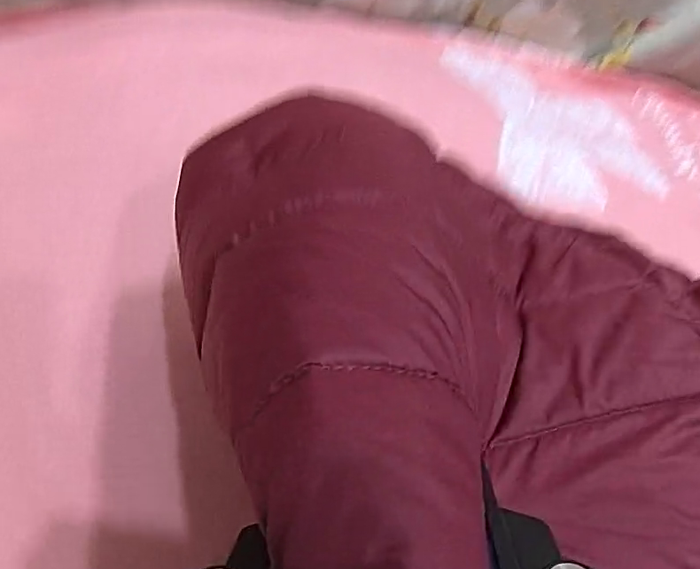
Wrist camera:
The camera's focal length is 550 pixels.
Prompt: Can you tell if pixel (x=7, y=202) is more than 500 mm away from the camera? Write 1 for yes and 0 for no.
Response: 0

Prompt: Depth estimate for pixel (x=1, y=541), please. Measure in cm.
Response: 18 cm

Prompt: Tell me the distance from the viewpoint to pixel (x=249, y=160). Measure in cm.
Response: 16 cm

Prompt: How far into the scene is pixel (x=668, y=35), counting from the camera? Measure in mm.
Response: 578 mm

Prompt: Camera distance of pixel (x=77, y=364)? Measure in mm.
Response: 248 mm

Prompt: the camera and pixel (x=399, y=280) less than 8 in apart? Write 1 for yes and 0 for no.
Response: 1

